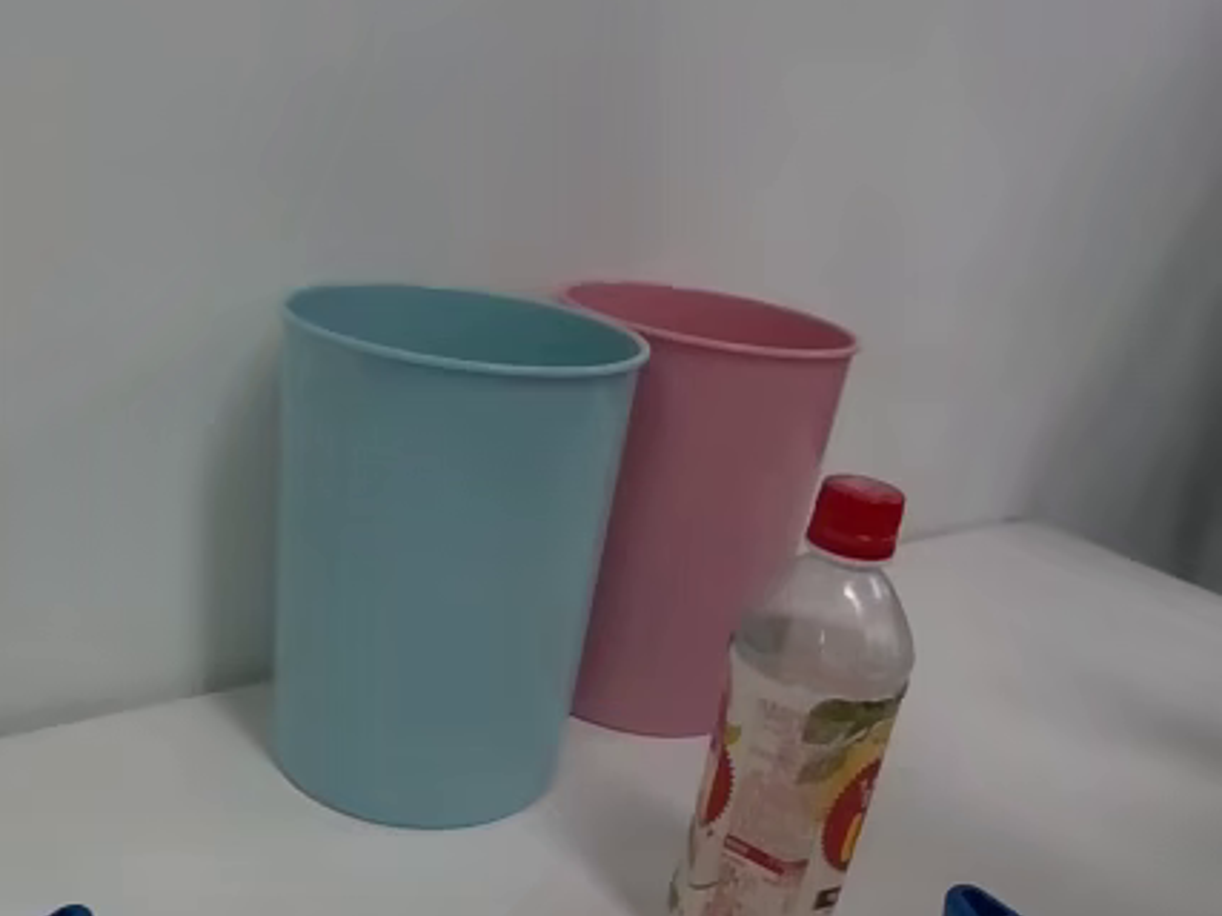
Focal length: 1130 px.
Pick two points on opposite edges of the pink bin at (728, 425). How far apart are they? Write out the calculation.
Actual span ~ 24.4 cm
Edge pixels: (709, 293), (709, 728)
Span in pixels = 728 - 293 = 435 px
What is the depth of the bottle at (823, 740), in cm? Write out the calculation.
Actual span ~ 5.6 cm
Edge pixels: (723, 709), (879, 757)
Span in pixels = sqrt((879 - 723)**2 + (757 - 709)**2) = 163 px
Depth = focal length * actual span / span in pixels = 1130 * 5.6 / 163 = 38.8 cm
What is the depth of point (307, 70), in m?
0.50
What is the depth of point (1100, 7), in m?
0.81
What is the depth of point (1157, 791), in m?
0.60
